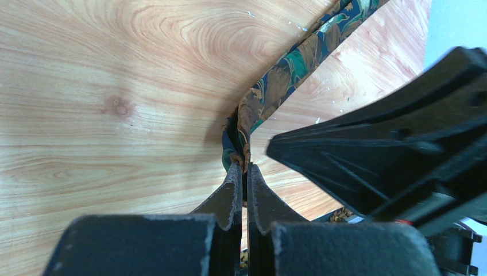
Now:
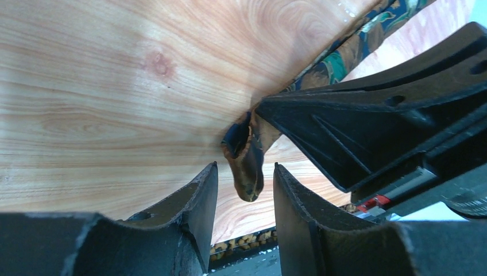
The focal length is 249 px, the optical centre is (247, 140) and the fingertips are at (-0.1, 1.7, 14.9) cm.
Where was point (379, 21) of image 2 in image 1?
[335, 22]
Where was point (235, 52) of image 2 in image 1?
[192, 83]
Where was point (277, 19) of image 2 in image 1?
[228, 47]
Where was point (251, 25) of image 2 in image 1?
[204, 56]
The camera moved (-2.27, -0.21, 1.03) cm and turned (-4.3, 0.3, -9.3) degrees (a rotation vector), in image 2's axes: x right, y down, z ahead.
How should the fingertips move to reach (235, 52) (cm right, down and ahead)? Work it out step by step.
Match in image 1: (192, 83)
Lens distortion: small
Corrected for the turn = (192, 83) rotated by (4.3, -0.3, 9.3) degrees = (201, 54)
Disparity in x = 201 - 235 = -34 px
Pixels from centre = 201 - 247 = -46 px
Depth = (focal length · move right - pixels from centre · move ahead) / disparity = (249 · (-2.27) - (-46) · 1.03) / (-34) = (-565.23 - (-47.38)) / (-34) = -517.85 / (-34) = 15.2 cm
Right of the camera = (x - centre x) · depth / focal length = (235 - 247) · 15.2 / 249 = -0.7 cm
Down from the camera = (y - centre y) · depth / focal length = (52 - 140) · 15.2 / 249 = -5.4 cm
Offset = (right, down, depth) - fingertips = (-0.7, -5.4, 15.2) - (-0.1, 1.7, 14.9) = (-0.6, -7.1, 0.3) cm
Between the fingers? no
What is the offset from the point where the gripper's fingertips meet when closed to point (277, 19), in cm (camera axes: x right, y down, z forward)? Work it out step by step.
Match in image 1: (228, 47)
Lens distortion: small
Corrected for the turn = (228, 47) rotated by (4.3, -0.3, 9.3) degrees = (243, 23)
Disparity in x = 243 - 277 = -34 px
Pixels from centre = 243 - 247 = -4 px
Depth = (focal length · move right - pixels from centre · move ahead) / disparity = (249 · (-2.27) - (-4) · 1.03) / (-34) = (-565.23 - (-4.12)) / (-34) = -561.11 / (-34) = 16.5 cm
Right of the camera = (x - centre x) · depth / focal length = (277 - 247) · 16.5 / 249 = 2.0 cm
Down from the camera = (y - centre y) · depth / focal length = (19 - 140) · 16.5 / 249 = -8.0 cm
Offset = (right, down, depth) - fingertips = (2.0, -8.0, 16.5) - (-0.1, 1.7, 14.9) = (2.1, -9.7, 1.6) cm
Between the fingers? no
